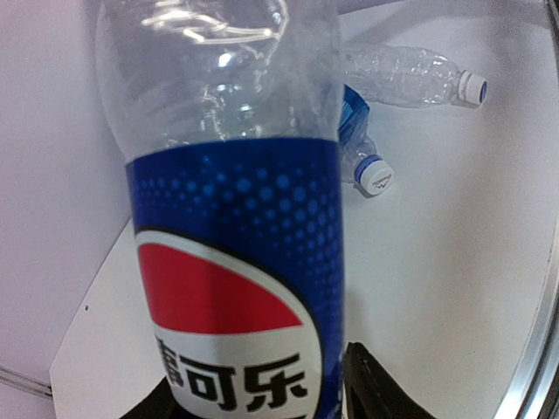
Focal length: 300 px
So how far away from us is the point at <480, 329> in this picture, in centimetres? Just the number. 15.7
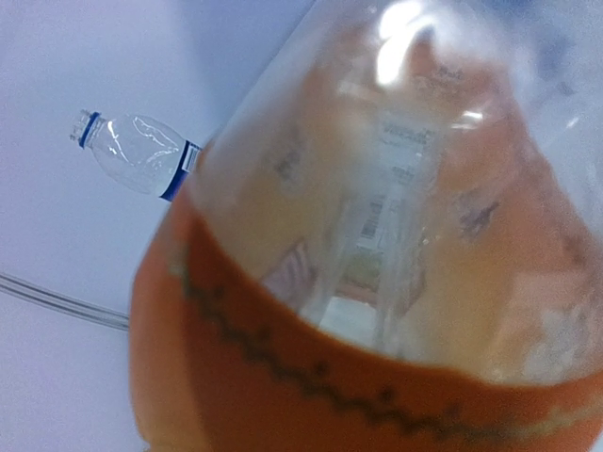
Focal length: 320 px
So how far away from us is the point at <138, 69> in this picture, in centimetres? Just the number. 48.8
